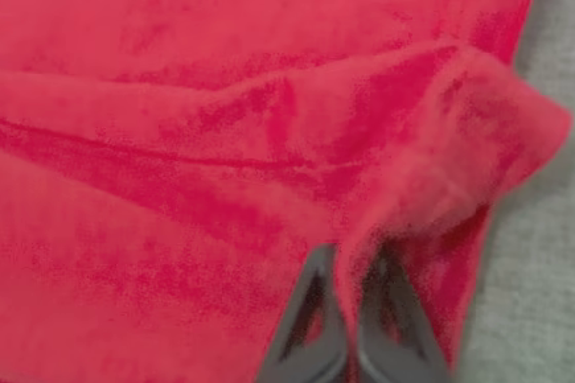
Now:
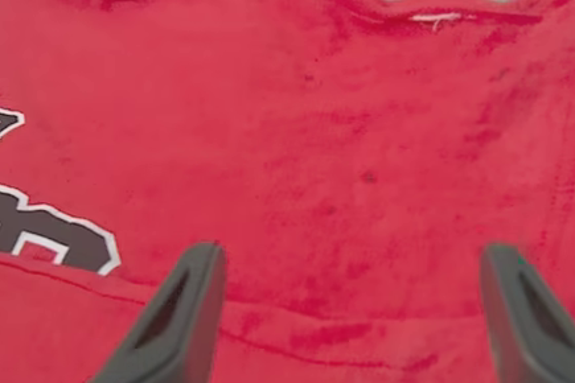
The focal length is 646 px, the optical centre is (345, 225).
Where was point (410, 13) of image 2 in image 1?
out of view
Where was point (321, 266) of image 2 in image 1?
out of view
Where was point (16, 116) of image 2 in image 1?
out of view
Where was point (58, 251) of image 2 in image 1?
out of view
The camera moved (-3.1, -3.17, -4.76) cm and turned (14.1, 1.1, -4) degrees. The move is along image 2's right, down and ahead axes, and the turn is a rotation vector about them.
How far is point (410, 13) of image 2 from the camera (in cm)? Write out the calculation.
Match in image 1: out of view, so can't triangulate
Estimated depth ≈ 25.5 cm
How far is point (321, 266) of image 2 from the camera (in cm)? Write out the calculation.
Match in image 1: out of view, so can't triangulate
Estimated depth ≈ 19.3 cm
